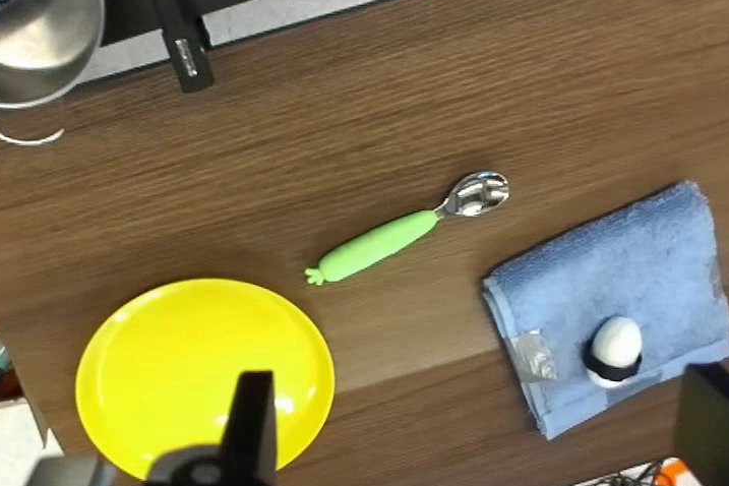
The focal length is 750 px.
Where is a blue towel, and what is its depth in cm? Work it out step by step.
Location: (610, 270)
Opposite edges: (509, 359), (718, 263)
Apparent size = √((718 - 509)² + (359 - 263)²) = 230 px
True size ≈ 17.3 cm
Distance = focal length · true size / apparent size = 750 · 17.3 / 230 = 56.4 cm
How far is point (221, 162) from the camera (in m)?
0.49
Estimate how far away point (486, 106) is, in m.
0.50
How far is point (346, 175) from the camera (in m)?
0.51
